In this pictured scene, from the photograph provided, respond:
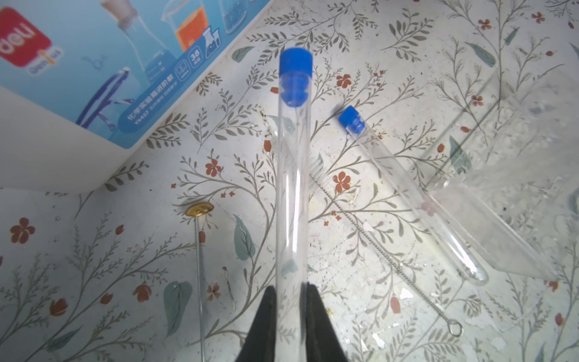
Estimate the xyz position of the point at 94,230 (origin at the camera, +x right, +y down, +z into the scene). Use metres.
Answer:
(-0.147, 0.035, 0.152)

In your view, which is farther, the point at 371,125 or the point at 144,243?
the point at 371,125

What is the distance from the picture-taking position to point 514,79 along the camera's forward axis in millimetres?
198

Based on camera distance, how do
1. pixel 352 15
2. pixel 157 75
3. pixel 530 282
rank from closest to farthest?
pixel 157 75 < pixel 530 282 < pixel 352 15

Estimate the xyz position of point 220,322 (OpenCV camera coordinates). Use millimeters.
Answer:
(-49, 93, 143)

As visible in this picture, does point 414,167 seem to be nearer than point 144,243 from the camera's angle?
No

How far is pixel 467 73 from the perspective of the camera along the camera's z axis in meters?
0.197

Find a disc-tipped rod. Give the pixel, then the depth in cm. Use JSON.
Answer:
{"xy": [199, 266], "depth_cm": 15.0}

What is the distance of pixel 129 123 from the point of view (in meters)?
0.136

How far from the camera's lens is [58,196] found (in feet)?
0.509

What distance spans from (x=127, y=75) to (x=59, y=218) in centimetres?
12.1

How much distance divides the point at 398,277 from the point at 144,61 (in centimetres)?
21.8

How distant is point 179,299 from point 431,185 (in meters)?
0.214

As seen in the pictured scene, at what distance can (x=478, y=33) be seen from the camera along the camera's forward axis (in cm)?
20.8

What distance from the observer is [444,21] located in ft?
0.685

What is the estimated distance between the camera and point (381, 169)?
0.169 meters

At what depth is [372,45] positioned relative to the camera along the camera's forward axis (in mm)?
199

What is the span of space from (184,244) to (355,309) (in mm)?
135

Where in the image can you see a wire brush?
(375, 241)
